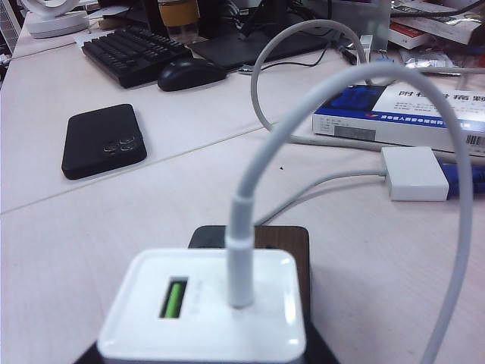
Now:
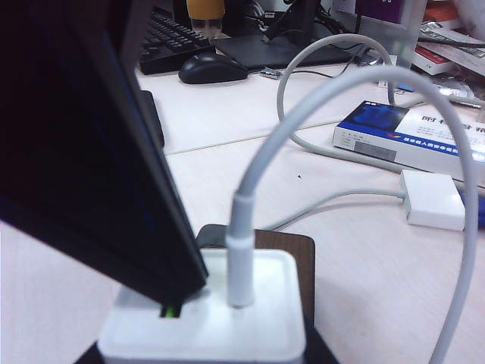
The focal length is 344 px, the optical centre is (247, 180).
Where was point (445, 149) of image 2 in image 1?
[423, 121]
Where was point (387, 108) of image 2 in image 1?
[364, 88]
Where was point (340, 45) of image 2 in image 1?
[315, 32]
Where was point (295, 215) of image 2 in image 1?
[278, 207]
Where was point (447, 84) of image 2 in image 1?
[425, 56]
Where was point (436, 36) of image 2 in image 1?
[408, 10]
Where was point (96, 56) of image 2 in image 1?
moved
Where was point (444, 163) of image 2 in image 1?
[422, 135]
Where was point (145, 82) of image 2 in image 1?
[125, 95]
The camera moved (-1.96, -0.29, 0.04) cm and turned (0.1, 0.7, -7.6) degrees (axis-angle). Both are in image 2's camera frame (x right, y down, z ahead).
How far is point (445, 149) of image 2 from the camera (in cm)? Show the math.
Same point in image 1: (423, 121)
Lens distortion: small
Without the rotation = (423, 121) rotated by (-0.1, -0.7, 7.6) degrees = (424, 145)
Parallax in x = 424 - 445 = -21 px
Pixels from centre = 424 - 247 = 177 px
Depth = (focal length · move right - pixels from centre · move ahead) / parallax = (344 · (-1.96) - 177 · 0.04) / (-21) = (-674.24 - 7.08) / (-21) = -681.32 / (-21) = 32.4 cm
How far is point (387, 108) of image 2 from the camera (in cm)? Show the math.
Same point in image 1: (364, 88)
Lens distortion: small
Without the rotation = (364, 88) rotated by (-0.1, -0.7, 7.6) degrees = (370, 105)
Parallax in x = 370 - 387 = -17 px
Pixels from centre = 370 - 247 = 123 px
Depth = (focal length · move right - pixels from centre · move ahead) / parallax = (344 · (-1.96) - 123 · 0.04) / (-17) = (-674.24 - 4.92) / (-17) = -679.16 / (-17) = 40.0 cm
